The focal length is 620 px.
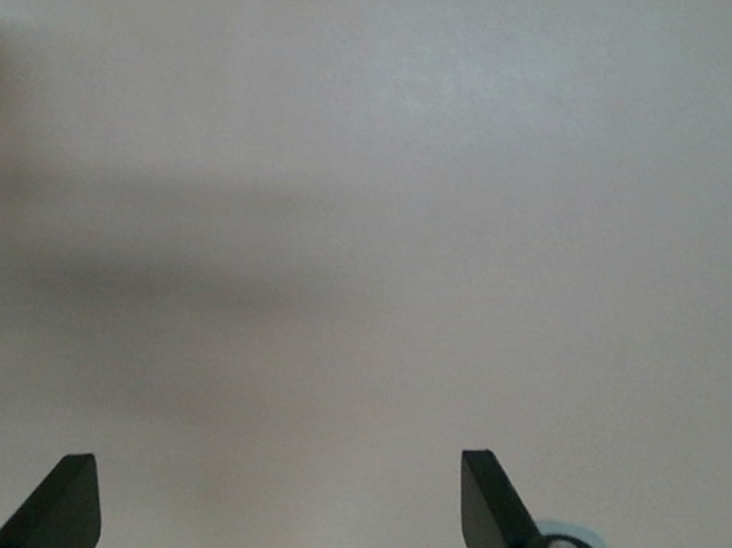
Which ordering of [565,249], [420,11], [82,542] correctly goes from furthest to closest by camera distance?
[565,249]
[420,11]
[82,542]

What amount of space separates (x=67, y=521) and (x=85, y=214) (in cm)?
50.3

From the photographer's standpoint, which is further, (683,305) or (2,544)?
(683,305)

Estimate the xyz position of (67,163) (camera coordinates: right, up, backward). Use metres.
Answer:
(-0.284, 0.106, -0.563)

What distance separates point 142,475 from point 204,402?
0.361ft

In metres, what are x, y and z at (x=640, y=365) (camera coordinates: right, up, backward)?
(0.265, -0.088, -0.624)

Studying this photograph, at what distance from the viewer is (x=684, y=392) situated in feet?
2.07

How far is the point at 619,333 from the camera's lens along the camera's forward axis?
24.22 inches

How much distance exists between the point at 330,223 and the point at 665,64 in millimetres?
331

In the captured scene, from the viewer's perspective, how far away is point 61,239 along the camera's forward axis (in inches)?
22.85

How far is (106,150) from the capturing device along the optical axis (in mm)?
561

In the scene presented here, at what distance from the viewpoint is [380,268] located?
595 mm

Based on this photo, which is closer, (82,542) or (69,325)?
(82,542)

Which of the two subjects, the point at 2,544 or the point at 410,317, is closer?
the point at 2,544

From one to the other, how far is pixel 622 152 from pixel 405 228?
0.684 feet

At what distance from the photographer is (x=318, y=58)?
54.5cm

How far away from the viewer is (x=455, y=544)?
2.194 feet

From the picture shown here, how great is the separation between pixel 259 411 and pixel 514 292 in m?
0.28

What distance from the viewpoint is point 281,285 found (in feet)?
1.96

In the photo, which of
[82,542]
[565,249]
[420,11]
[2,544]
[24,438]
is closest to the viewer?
[2,544]

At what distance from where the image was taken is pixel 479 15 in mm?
540

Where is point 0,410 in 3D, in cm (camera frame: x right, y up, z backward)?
(-38.1, -14.3, -62.3)

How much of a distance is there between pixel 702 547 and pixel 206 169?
631mm
